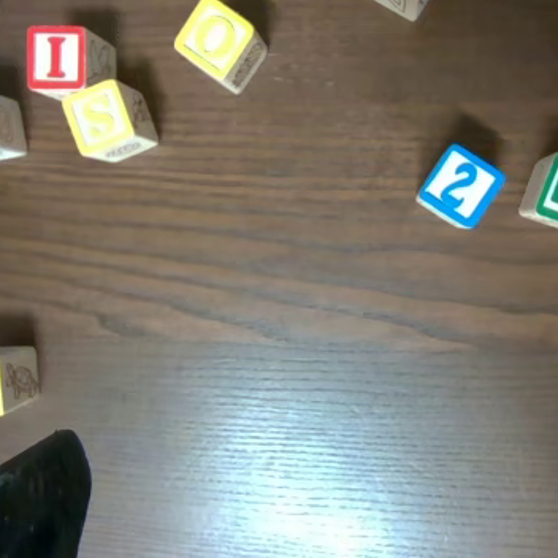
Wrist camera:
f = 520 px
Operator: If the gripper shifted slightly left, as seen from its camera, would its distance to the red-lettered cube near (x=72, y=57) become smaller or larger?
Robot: smaller
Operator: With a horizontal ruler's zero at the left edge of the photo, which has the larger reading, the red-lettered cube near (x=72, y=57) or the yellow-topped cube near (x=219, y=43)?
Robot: the yellow-topped cube
